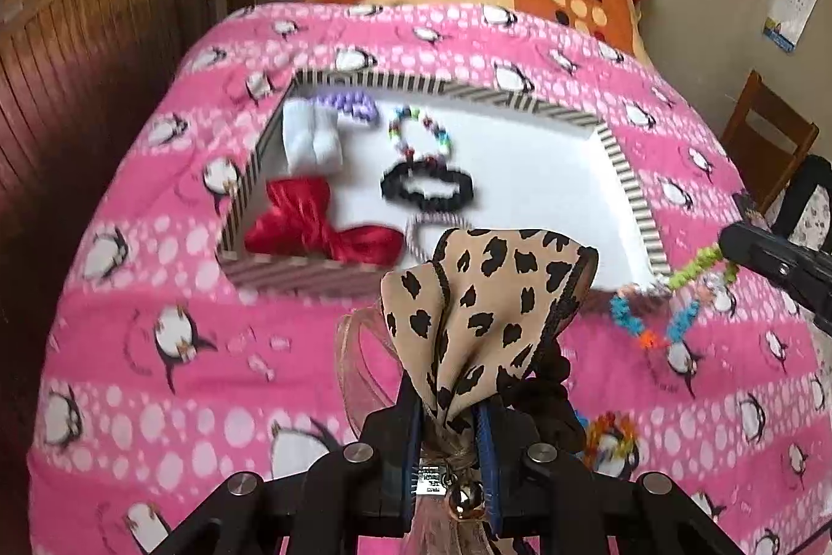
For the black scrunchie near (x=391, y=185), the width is 0.071 m.
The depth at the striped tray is 0.214 m.
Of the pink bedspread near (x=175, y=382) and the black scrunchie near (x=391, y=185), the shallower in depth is the pink bedspread.
